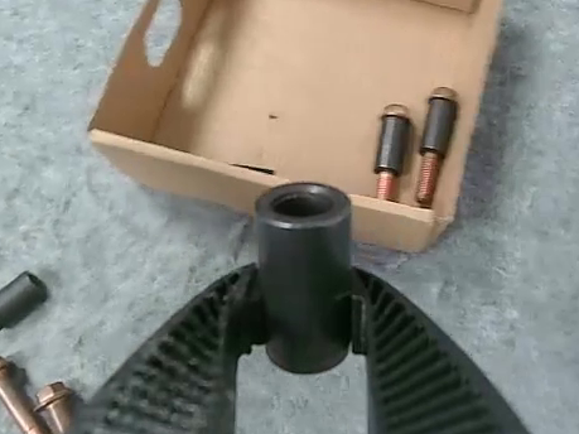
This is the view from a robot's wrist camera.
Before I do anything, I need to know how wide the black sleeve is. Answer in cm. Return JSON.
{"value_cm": 2.1}
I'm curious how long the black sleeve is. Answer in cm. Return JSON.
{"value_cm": 4.4}
